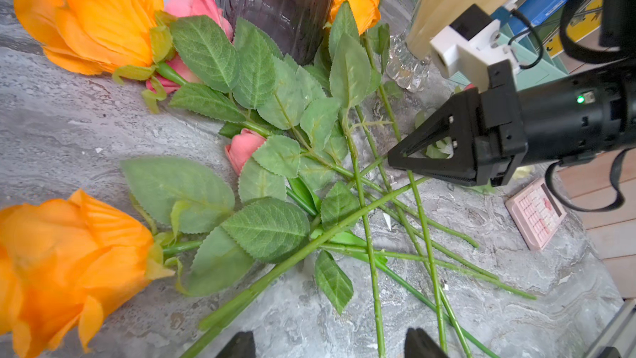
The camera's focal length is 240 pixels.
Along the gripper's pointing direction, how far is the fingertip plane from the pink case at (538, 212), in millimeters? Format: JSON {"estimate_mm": 270}
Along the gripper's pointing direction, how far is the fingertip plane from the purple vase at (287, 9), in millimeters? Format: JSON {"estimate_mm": 177}
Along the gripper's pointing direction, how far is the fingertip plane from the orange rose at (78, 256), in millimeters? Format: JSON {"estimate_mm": 15}
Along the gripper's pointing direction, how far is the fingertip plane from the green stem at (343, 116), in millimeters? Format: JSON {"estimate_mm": 161}
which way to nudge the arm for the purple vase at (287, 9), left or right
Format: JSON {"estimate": "left"}
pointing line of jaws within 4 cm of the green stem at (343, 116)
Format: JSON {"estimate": false}
